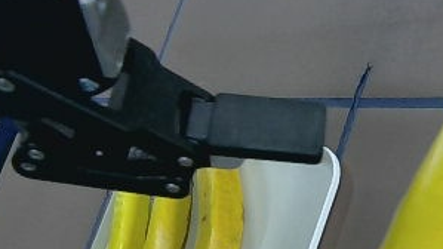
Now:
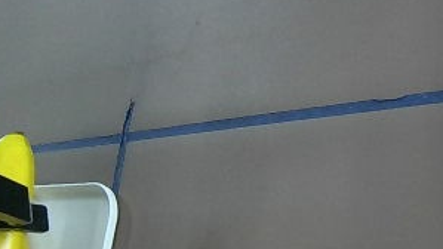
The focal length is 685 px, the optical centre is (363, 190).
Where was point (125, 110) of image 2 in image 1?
[360, 74]
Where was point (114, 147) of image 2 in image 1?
[344, 111]
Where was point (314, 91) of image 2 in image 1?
out of view
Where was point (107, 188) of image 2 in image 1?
[331, 153]
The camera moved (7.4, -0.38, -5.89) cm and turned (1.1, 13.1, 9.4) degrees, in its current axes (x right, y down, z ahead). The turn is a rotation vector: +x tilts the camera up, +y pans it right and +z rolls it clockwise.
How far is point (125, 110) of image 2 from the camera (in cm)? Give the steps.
Match in image 1: (360, 74)
Lens distortion: small
Without the rotation = (360, 74) rotated by (-1.1, -13.1, -9.4) degrees = (183, 99)
Disparity in x = 183 - 125 = 58 px
Pixels from centre = 183 - 363 = -180 px
Depth = (focal length * move right - pixels from centre * move ahead) / disparity = (685 * 7.4 - (-180) * (-5.89)) / 58 = (5069 - 1060.2) / 58 = 4008.8 / 58 = 69.1 cm
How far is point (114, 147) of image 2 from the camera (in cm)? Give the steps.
Match in image 1: (344, 111)
Lens distortion: small
Without the rotation = (344, 111) rotated by (-1.1, -13.1, -9.4) degrees = (172, 139)
Disparity in x = 172 - 114 = 58 px
Pixels from centre = 172 - 363 = -191 px
Depth = (focal length * move right - pixels from centre * move ahead) / disparity = (685 * 7.4 - (-191) * (-5.89)) / 58 = (5069 - 1124.99) / 58 = 3944.01 / 58 = 68.0 cm
